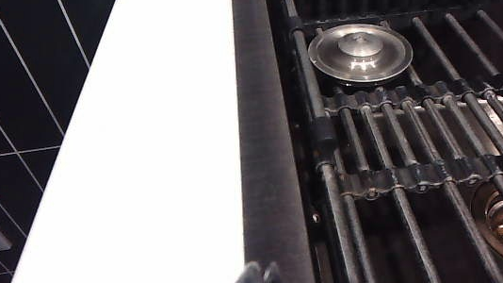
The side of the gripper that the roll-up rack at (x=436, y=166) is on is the right.
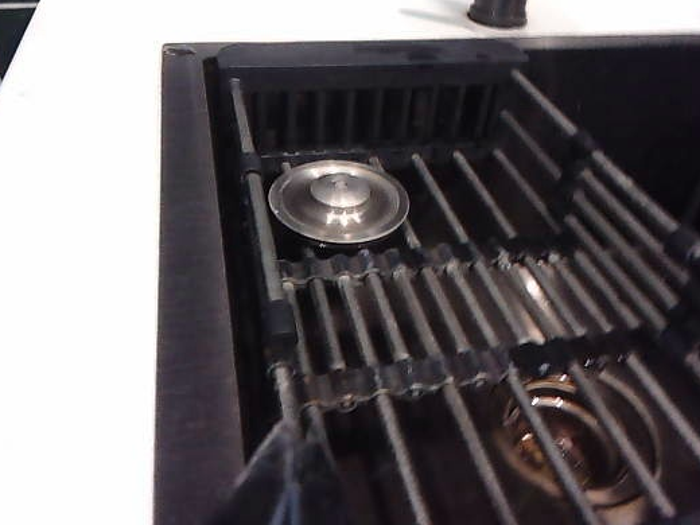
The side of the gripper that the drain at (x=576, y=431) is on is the right.
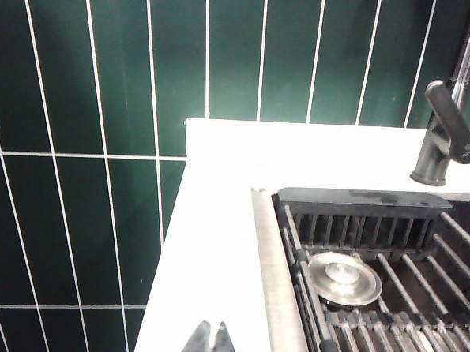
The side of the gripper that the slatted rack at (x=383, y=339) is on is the right.
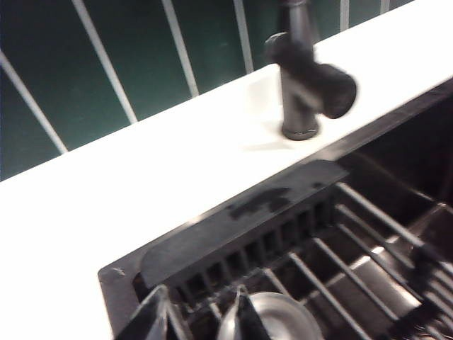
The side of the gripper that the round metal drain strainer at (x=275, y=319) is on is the right.
